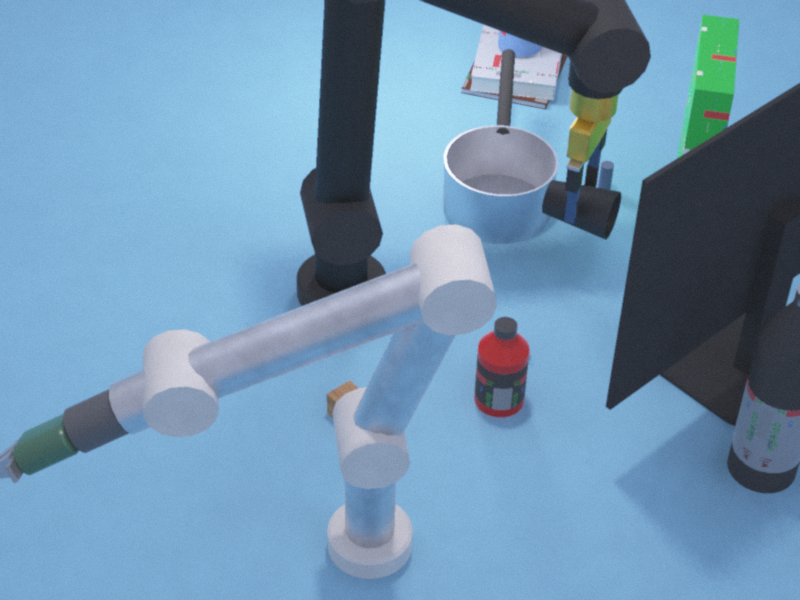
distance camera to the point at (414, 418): 2.02 meters.
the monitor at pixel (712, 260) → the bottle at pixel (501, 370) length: 0.30 meters.
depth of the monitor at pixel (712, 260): 1.87 meters.
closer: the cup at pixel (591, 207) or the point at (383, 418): The point at (383, 418).
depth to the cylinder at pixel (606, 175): 2.34 meters.
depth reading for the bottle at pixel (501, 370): 1.97 meters.
